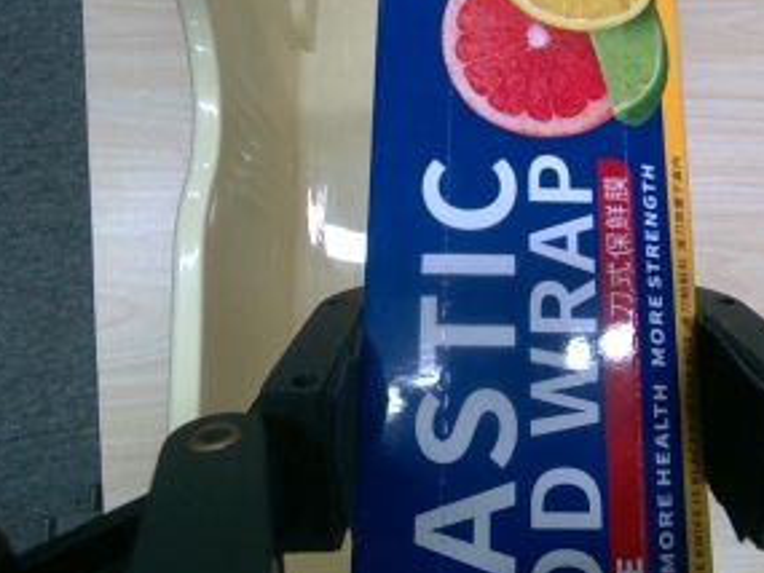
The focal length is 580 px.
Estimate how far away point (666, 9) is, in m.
0.102
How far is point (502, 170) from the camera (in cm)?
9.3
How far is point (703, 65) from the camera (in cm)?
39.2
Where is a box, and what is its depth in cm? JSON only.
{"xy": [532, 502], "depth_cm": 8.3}
